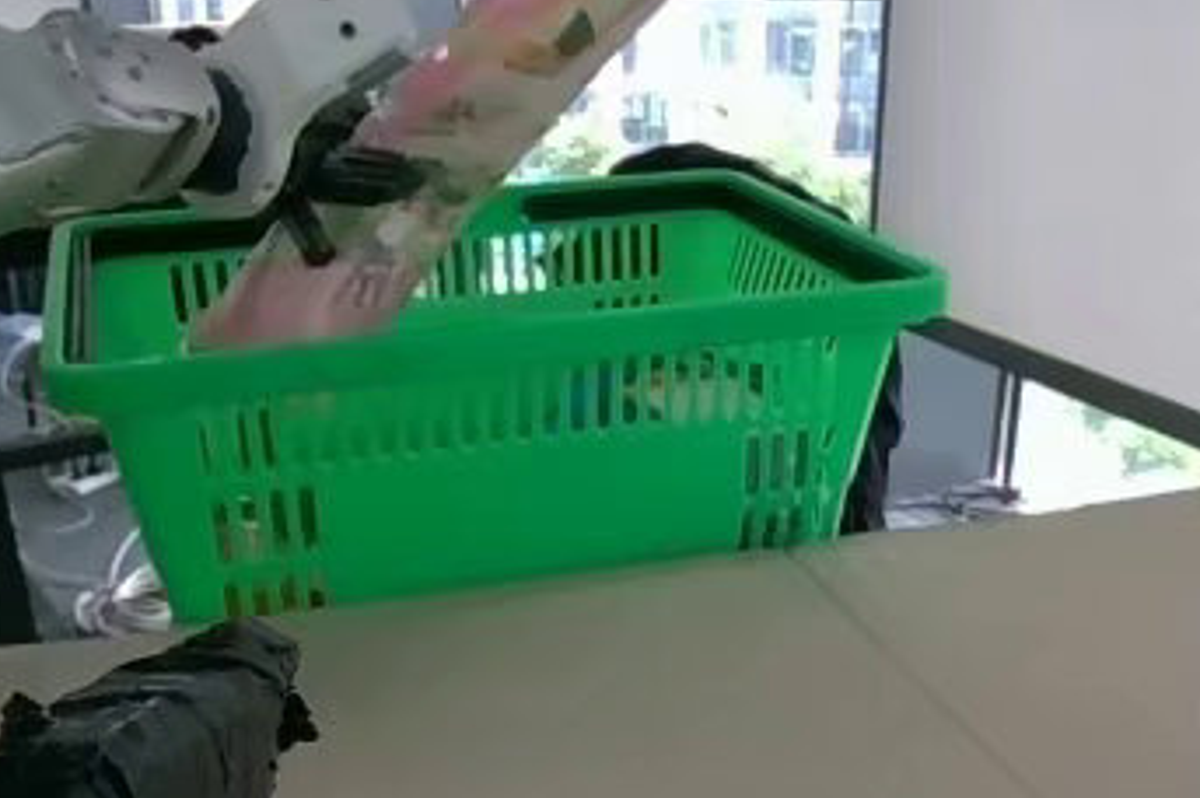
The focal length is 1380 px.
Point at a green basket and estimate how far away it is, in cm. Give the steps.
Position in the image: (509, 432)
Edges: (100, 424), (891, 356)
Size in the image = √((891 - 100)² + (424 - 356)²) = 794 px
Physical size ≈ 34.8 cm
Distance = focal length · physical size / size in the image = 1380 · 34.8 / 794 = 60.5 cm
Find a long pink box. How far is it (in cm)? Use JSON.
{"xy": [439, 103], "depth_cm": 54.8}
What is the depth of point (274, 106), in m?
0.513
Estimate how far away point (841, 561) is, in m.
0.613
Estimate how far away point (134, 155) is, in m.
0.458
